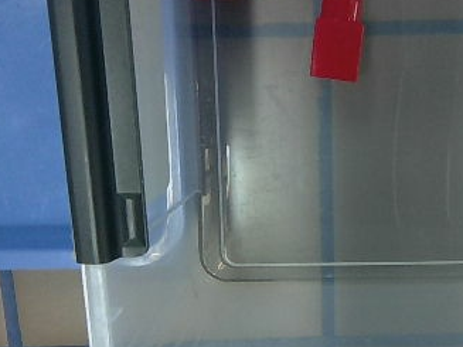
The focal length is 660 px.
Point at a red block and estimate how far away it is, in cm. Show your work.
Location: (340, 30)
Edge pixels: (314, 31), (363, 37)
Apparent span = √((363 - 314)² + (37 - 31)²) = 49 px
Physical span ≈ 3.2 cm
Depth = focal length · physical span / apparent span = 660 · 3.2 / 49 = 43.1 cm
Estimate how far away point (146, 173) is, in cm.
31.4
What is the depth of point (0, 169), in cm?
46.9
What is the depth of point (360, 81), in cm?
46.1
